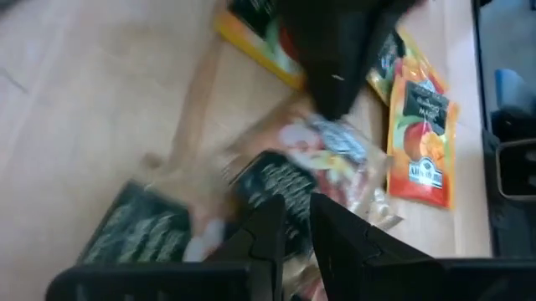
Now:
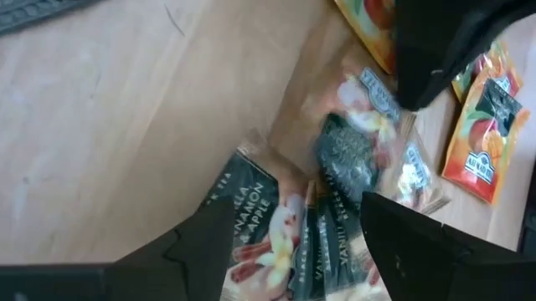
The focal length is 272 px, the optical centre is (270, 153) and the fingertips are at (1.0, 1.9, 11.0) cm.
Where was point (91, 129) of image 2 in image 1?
out of view
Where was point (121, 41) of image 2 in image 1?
out of view
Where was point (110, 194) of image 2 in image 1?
out of view
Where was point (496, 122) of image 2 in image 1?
[428, 123]
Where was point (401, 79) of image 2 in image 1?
[315, 94]
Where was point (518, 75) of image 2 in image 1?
[440, 75]
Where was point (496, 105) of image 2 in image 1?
[423, 106]
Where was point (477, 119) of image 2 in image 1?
[408, 125]
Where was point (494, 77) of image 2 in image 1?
[414, 80]
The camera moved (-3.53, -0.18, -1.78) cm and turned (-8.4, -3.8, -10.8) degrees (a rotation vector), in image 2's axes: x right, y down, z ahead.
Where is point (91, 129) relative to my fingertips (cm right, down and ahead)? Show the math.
Same point in image 1: out of view, so can't triangulate
Depth ≈ 9.9 cm
Right of the camera = (x - centre x) · depth / focal length = (91 - 270) · 9.9 / 272 = -6.5 cm
Down from the camera = (y - centre y) · depth / focal length = (129 - 153) · 9.9 / 272 = -0.9 cm
Offset = (right, down, depth) - fingertips = (-6.5, -0.9, 9.9) - (1.0, 1.9, 11.0) = (-7.5, -2.8, -1.1) cm
Between the fingers? no
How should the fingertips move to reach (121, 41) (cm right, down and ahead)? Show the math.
Same point in image 1: out of view, so can't triangulate
Depth ≈ 10.2 cm
Right of the camera ≈ -5.7 cm
Down from the camera ≈ -4.3 cm
Offset = (right, down, depth) - fingertips = (-5.7, -4.3, 10.2) - (1.0, 1.9, 11.0) = (-6.7, -6.2, -0.8) cm
Between the fingers? no
